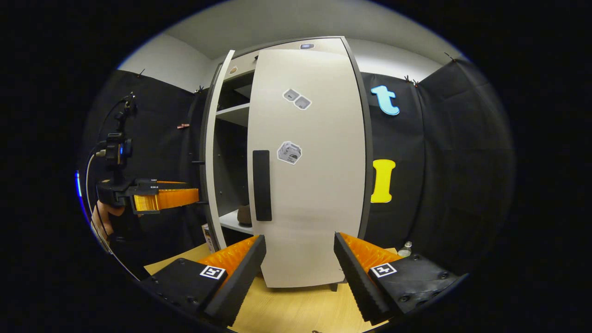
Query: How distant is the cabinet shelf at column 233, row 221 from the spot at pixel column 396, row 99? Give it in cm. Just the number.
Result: 118.8
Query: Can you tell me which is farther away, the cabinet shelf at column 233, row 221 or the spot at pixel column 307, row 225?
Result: cabinet shelf at column 233, row 221
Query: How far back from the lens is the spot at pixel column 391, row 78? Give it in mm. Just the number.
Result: 698
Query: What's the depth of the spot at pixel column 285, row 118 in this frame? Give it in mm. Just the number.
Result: 307
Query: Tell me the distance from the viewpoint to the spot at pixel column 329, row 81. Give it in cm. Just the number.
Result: 28.6
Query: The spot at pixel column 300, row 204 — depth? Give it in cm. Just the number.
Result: 31.8
